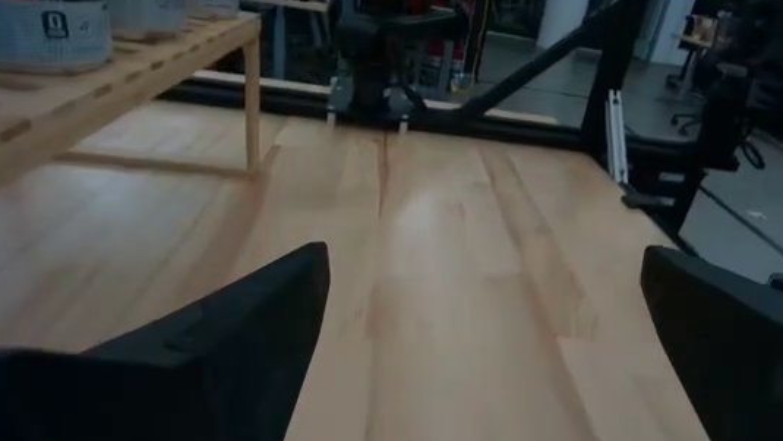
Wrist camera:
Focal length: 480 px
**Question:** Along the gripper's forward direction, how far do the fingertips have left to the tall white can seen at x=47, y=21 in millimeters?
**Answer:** 110 millimeters

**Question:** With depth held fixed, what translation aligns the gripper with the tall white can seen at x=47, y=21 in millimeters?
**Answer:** left: 180 millimeters and up: 54 millimeters

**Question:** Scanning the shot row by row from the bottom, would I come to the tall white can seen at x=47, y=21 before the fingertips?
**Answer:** no

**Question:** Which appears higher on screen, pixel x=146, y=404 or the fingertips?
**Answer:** the fingertips

